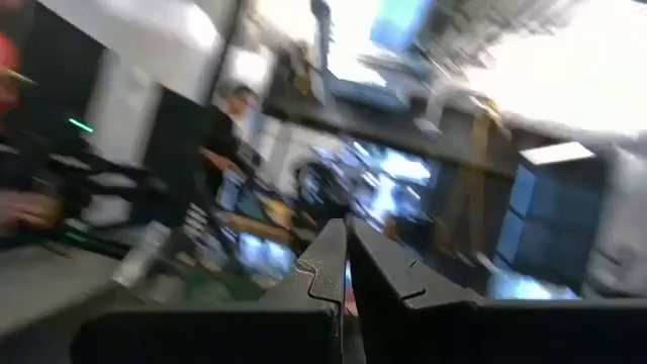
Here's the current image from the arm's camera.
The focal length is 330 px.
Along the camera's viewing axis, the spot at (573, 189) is 292 cm out.
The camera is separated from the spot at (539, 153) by 304 cm.
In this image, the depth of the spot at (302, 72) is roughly 283 cm.
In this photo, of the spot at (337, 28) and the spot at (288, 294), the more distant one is the spot at (337, 28).
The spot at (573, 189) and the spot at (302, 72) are 263 cm apart.
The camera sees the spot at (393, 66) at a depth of 286 cm.
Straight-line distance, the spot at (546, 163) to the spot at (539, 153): 11 cm.
